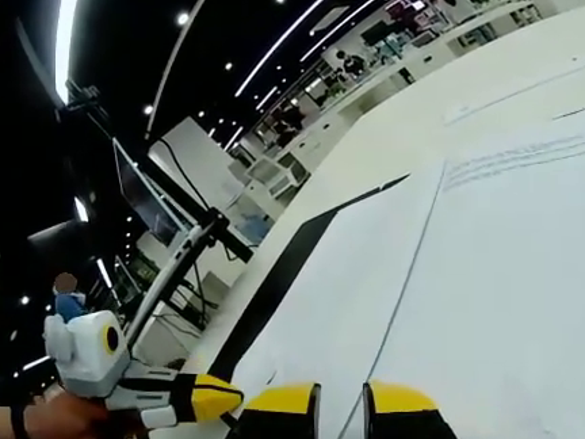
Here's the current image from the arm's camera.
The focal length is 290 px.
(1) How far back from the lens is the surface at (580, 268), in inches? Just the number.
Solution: 3.0
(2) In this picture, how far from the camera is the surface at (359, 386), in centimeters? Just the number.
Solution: 13.6
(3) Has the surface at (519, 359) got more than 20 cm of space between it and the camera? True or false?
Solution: false
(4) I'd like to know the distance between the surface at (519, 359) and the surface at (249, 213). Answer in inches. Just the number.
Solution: 171.0
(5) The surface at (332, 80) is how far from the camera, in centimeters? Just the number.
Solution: 536.4
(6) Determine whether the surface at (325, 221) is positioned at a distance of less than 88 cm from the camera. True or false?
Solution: true
